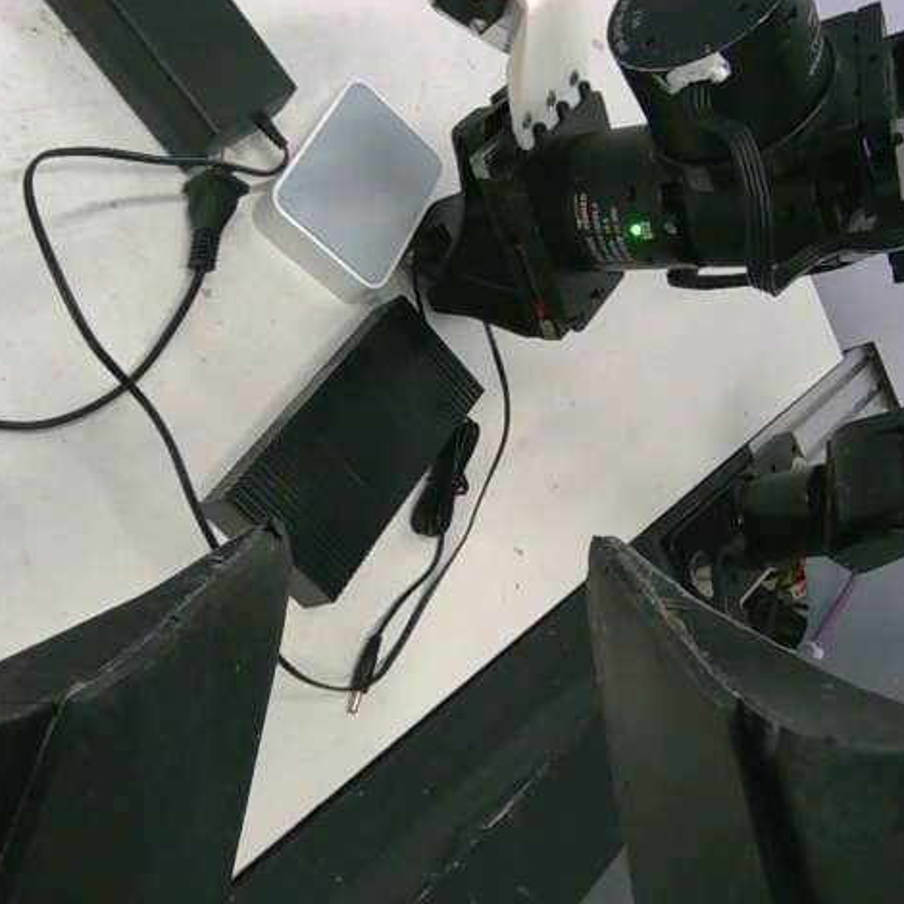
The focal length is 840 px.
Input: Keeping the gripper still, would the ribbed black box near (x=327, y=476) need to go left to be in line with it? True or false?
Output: false
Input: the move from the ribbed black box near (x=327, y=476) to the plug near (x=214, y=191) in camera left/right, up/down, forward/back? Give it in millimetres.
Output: 52 mm to the left, 126 mm up, 7 mm forward
